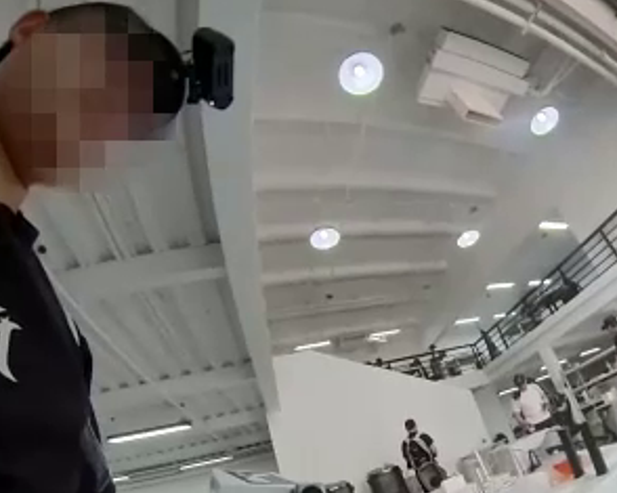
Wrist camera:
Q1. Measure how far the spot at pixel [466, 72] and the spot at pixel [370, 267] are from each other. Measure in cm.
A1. About 374.1 centimetres.

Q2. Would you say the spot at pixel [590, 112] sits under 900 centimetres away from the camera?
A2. yes

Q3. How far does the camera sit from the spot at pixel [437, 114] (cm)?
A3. The camera is 443.5 centimetres from the spot at pixel [437, 114].

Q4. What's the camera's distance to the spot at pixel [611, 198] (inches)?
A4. Estimated at 150.3 inches.

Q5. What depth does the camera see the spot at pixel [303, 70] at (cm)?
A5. About 388.3 centimetres from the camera.

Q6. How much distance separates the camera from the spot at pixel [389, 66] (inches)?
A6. It's roughly 154.9 inches from the lens.

